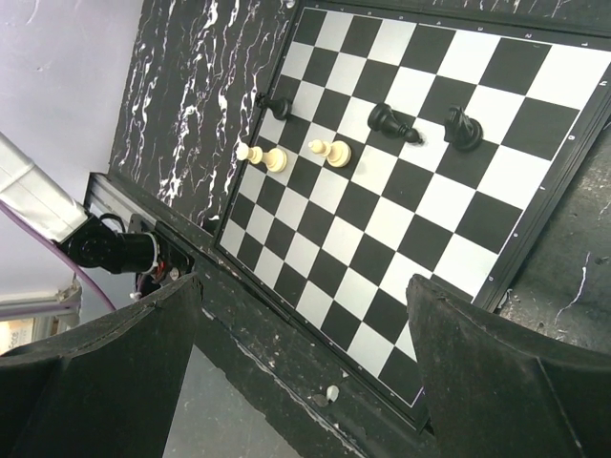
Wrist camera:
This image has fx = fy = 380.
Taken left-right from the claw, the chessboard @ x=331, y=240 is located 2.6 centimetres to the right.
The remaining forward travel before the fingers are even with the chessboard is 14.5 centimetres.
